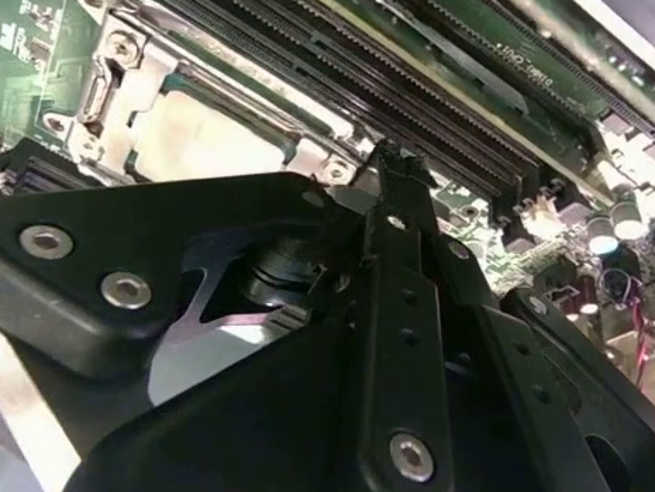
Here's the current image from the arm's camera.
Okay, the point at (x=27, y=268) versus the point at (x=65, y=93): which one's closer to the camera?
The point at (x=27, y=268).
Out of the point at (x=68, y=210) and the cpu seen at (x=189, y=134), which is closer in?
The point at (x=68, y=210).
Is the point at (x=230, y=480) less than 0.15m from the camera?
Yes.
Nearer to camera: the point at (x=383, y=137), or the point at (x=142, y=203)?
The point at (x=142, y=203).
I want to know how far the point at (x=16, y=58) is from the camera.
About 0.169m.
